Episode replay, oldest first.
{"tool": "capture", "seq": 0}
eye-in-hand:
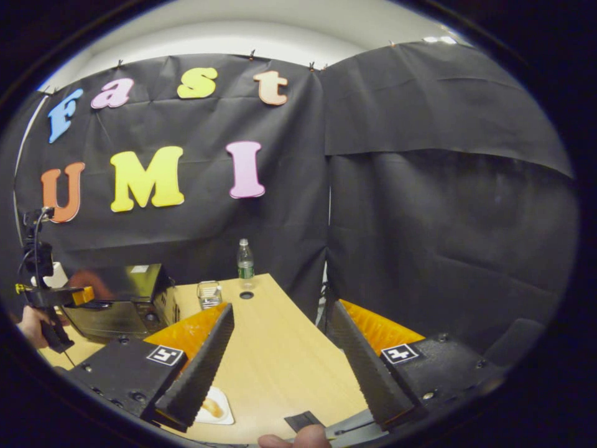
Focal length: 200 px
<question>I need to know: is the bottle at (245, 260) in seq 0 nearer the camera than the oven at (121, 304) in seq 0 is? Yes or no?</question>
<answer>no</answer>
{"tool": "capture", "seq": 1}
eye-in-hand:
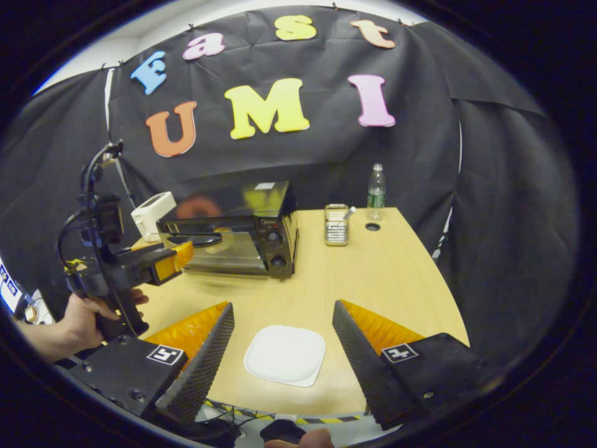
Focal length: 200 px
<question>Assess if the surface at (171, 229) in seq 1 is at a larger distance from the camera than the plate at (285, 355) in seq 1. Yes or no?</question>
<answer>yes</answer>
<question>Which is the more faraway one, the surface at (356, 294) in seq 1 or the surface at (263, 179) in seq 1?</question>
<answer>the surface at (263, 179) in seq 1</answer>
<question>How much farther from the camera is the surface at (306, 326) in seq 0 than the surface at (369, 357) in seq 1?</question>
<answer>45.4 centimeters</answer>
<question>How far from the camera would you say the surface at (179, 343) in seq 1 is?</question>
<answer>7.4 centimeters</answer>
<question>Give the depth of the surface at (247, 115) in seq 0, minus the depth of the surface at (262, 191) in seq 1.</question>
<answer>29.3 centimeters</answer>
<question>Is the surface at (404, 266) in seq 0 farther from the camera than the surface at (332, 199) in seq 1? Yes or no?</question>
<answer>no</answer>
